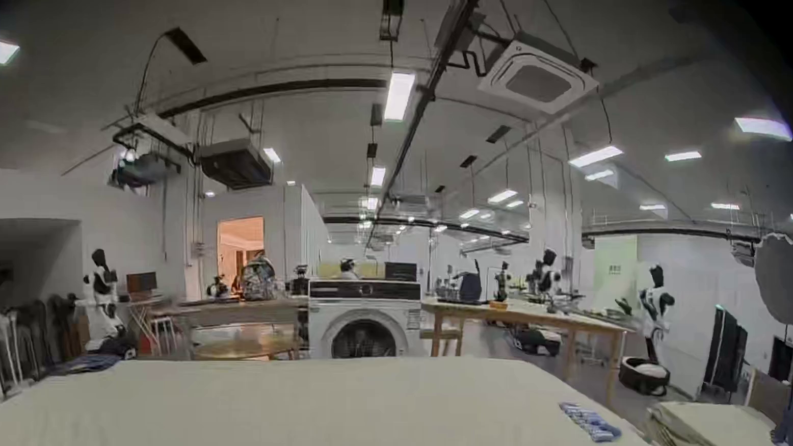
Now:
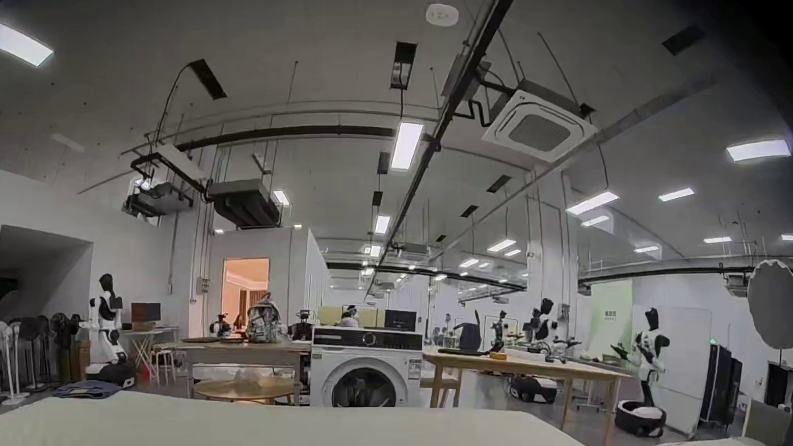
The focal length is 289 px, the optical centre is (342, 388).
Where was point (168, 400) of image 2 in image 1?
[168, 365]
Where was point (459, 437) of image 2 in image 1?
[459, 385]
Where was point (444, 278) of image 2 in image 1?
[444, 229]
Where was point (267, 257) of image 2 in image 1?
[261, 216]
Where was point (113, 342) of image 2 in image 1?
[111, 315]
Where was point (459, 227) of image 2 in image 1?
[458, 177]
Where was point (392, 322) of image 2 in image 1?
[392, 274]
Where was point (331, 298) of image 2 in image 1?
[329, 254]
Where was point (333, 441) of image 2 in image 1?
[331, 393]
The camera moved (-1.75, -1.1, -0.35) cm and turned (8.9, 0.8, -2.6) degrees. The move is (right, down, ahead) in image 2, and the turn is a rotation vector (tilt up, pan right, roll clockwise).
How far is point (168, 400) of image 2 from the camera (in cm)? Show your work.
Match in image 1: (168, 365)
Lens distortion: too large to triangulate
Depth by eye ≈ 100.4 cm
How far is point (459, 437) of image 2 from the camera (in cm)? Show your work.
Match in image 1: (459, 385)
Lens distortion: small
Corrected for the turn = (459, 385) rotated by (-8.9, -0.8, 2.6) degrees = (455, 435)
Parallax in x = 455 − 459 = -4 px, too small to triangulate
Depth by eye ≈ 79.4 cm
